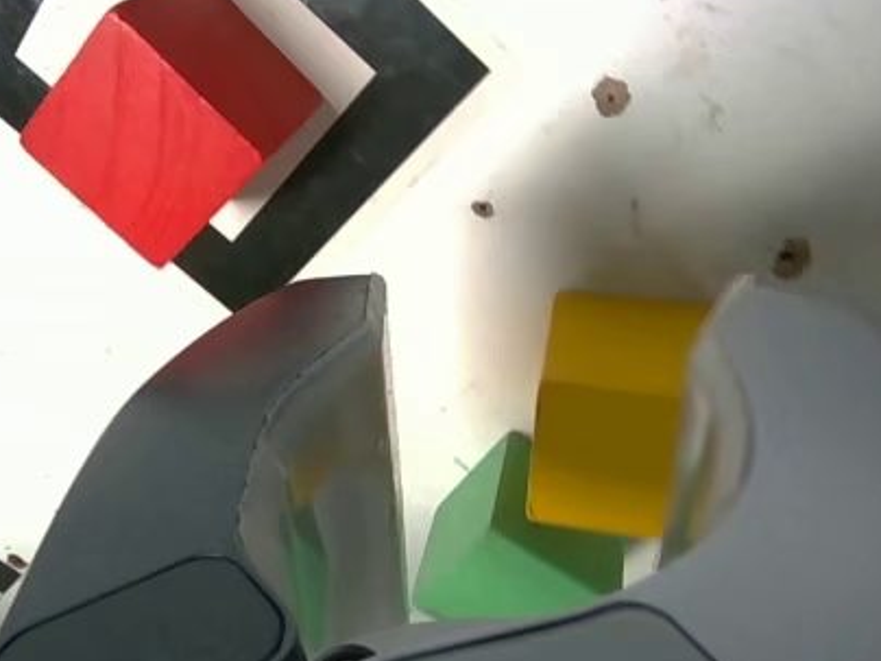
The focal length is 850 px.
[request] Does the red cube at (177, 99) surpass 0.13 m in width?
[reply] No
[request] Which one is less deep in the scene, the red cube at (177, 99) or the yellow cube at (618, 350)?
[reply] The red cube
[request] What distance separates the green cube at (493, 563) from the camera, in m?
[reply] 0.207 m
